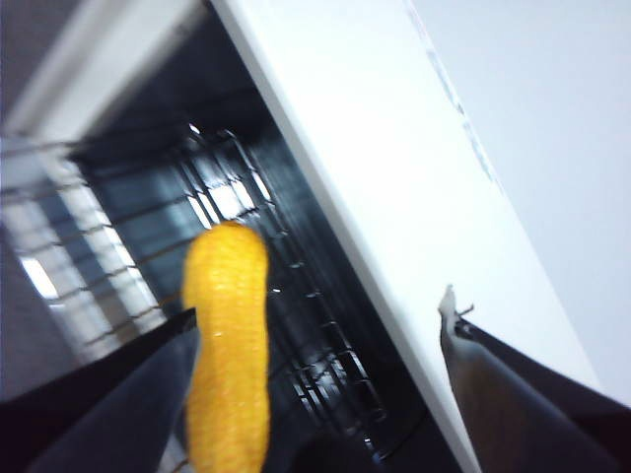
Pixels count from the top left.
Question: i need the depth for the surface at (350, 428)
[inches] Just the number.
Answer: 14.2

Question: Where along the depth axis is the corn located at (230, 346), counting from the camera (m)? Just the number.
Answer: 0.205

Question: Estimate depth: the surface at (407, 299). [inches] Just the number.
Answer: 6.5

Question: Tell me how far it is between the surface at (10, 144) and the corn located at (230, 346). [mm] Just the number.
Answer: 165

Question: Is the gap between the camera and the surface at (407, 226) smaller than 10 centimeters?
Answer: No.

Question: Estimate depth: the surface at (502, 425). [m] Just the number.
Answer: 0.098

